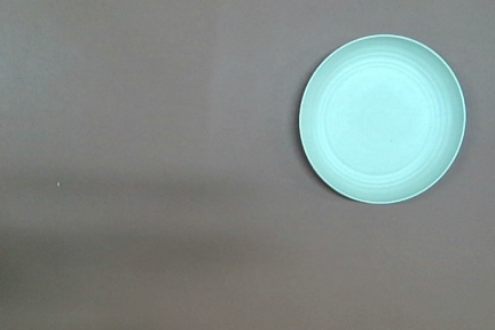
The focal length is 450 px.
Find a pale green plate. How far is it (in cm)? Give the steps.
Position in the image: (382, 112)
Edge pixels: (322, 179), (442, 59)
Size in pixels = √((442 − 322)² + (179 − 59)²) = 170 px
True size ≈ 22.3 cm
Distance from the camera = focal length × true size / size in pixels = 450 × 22.3 / 170 = 59.0 cm
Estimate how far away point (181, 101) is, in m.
0.603
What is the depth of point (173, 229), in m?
0.627
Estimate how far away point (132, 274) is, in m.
0.635
